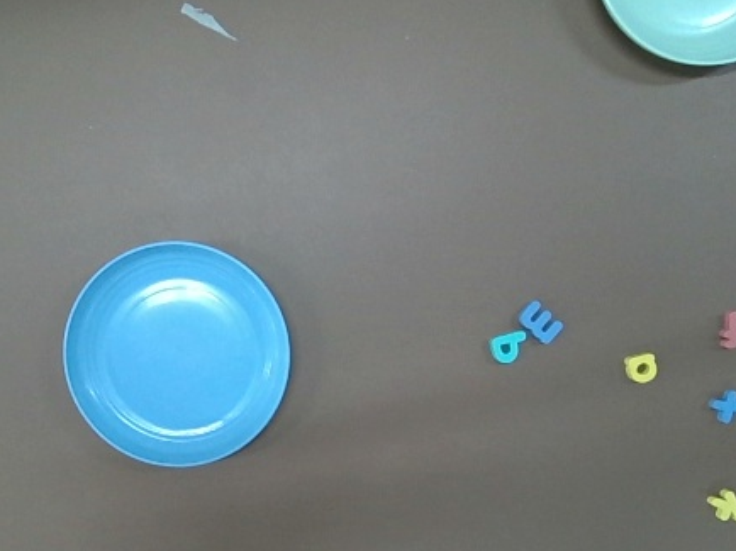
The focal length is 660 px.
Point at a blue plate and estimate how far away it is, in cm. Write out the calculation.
Position in the image: (175, 334)
Edges: (65, 354), (289, 354)
Span in the image = 289 − 65 = 224 px
Real span ≈ 19.6 cm
Depth = focal length × real span / span in the image = 660 × 19.6 / 224 = 57.8 cm
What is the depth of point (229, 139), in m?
0.577
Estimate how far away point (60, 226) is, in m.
0.587
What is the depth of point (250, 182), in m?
0.581
